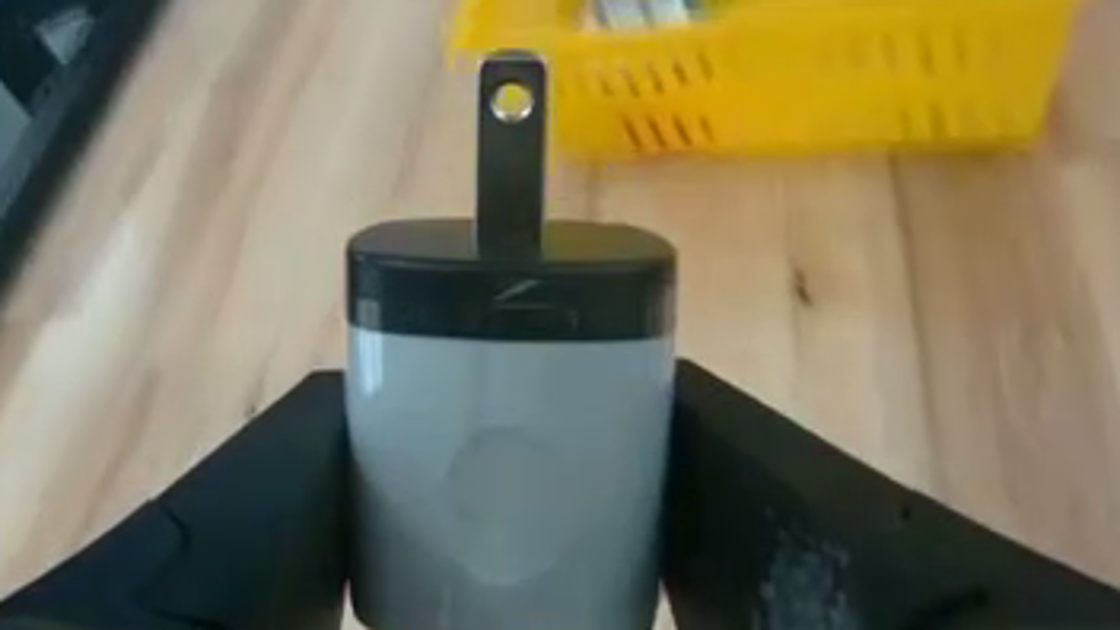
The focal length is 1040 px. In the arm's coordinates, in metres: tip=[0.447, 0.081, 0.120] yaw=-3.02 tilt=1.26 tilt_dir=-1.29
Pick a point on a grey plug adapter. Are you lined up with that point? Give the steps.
Grey plug adapter: pixel (507, 475)
Where the gripper would land if lowered vertically: (505, 403)
Offset right in the image: about 0.004 m
Offset up in the image: about -0.022 m
Image right, in the arm's axes = (cos(yaw), sin(yaw)) = (cos(-3.02), sin(-3.02)) = (-0.993, -0.121)
Image up, in the arm's axes = (-sin(yaw), cos(yaw)) = (0.121, -0.993)
Move = offset right * image right + offset up * image up = 0.004 * (-0.993, -0.121) + (-0.022) * (0.121, -0.993) = (-0.007, 0.021) m
Target = tip + move = (0.447, 0.081) + (-0.007, 0.021) = (0.440, 0.102) m
Length of the move = sqrt((-0.007)^2 + 0.021^2) = 0.022 m
Lined up (within 0.02 m)? 0.022 >= 0.02, so no
